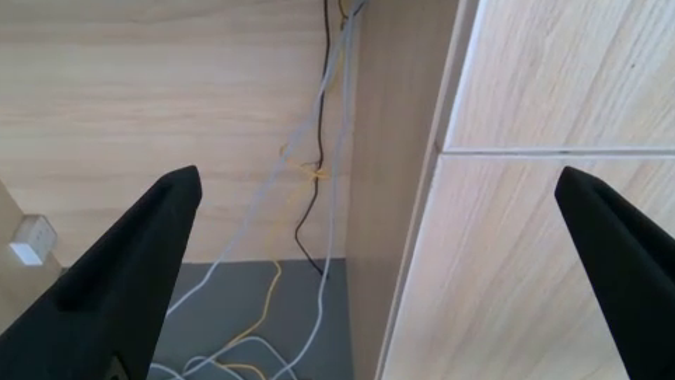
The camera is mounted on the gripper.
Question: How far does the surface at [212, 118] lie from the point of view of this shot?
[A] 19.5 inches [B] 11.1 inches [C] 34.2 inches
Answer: [C] 34.2 inches

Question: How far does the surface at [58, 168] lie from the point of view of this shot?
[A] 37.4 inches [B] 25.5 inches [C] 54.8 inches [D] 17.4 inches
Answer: [A] 37.4 inches

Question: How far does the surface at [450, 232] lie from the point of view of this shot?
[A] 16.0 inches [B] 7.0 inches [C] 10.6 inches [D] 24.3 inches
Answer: [A] 16.0 inches

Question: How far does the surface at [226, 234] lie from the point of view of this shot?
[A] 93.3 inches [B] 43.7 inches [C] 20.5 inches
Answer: [B] 43.7 inches

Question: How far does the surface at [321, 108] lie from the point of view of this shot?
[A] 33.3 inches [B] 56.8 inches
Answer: [A] 33.3 inches

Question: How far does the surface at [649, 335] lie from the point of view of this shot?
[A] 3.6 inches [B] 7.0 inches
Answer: [A] 3.6 inches

